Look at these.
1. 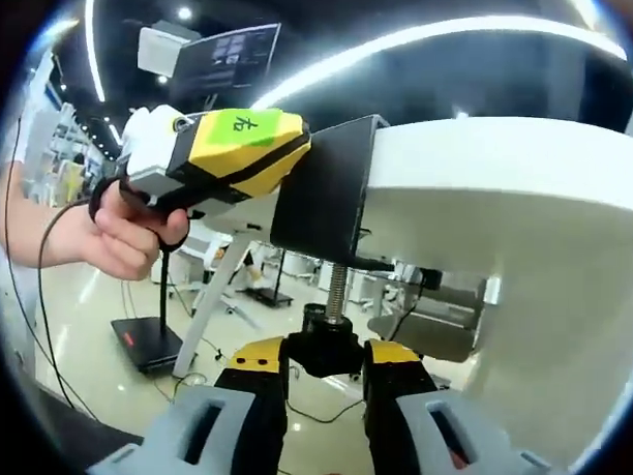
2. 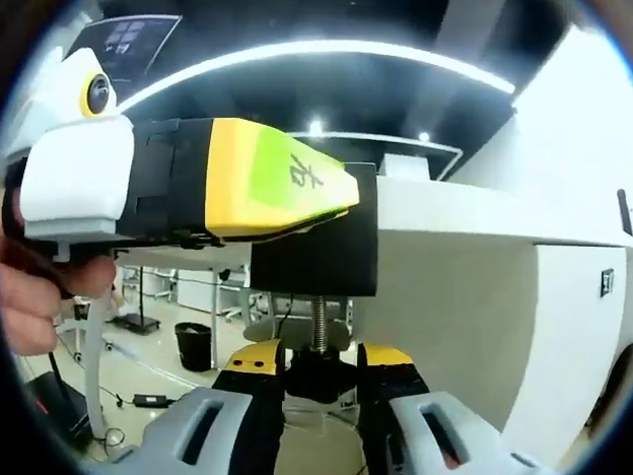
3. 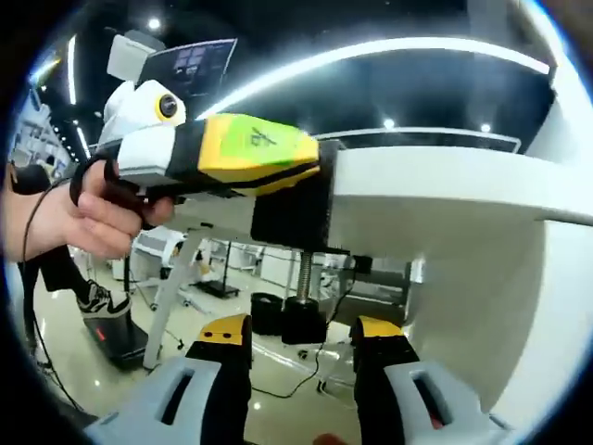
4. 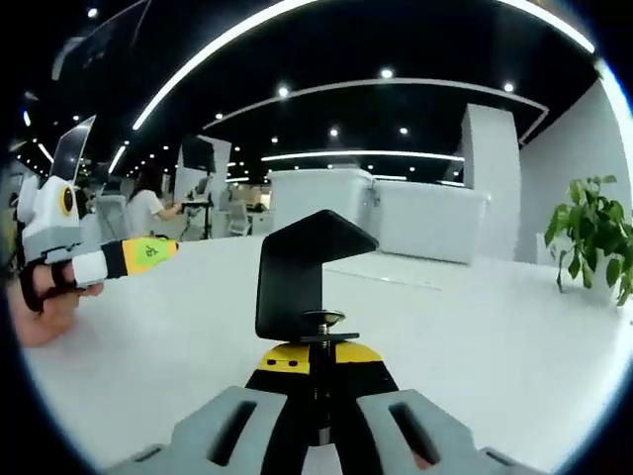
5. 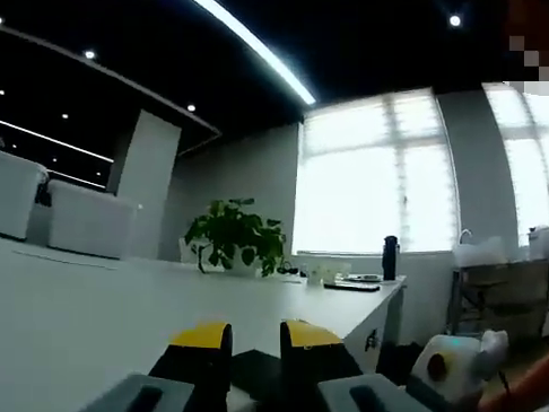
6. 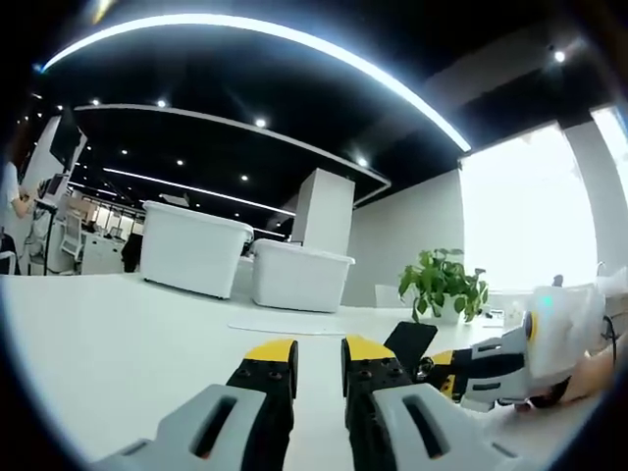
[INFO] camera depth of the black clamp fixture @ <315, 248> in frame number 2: 7.7 centimeters.
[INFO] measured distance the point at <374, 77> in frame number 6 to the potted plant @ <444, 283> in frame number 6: 173.6 centimeters.
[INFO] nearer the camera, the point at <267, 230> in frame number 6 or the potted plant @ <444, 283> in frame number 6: The potted plant @ <444, 283> in frame number 6.
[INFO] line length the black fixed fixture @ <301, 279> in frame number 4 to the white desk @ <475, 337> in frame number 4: 21.2 centimeters.
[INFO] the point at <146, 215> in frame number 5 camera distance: 282.6 centimeters.
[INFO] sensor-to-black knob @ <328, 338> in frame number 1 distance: 9.3 centimeters.
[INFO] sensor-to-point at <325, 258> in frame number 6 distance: 78.8 centimeters.
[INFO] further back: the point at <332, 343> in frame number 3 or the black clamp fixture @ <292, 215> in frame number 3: The point at <332, 343> in frame number 3.
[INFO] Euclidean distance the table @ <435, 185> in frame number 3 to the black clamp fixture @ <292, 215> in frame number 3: 6.6 centimeters.
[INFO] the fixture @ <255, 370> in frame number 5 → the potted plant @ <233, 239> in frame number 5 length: 81.0 centimeters.
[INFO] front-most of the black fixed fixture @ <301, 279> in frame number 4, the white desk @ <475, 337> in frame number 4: The black fixed fixture.
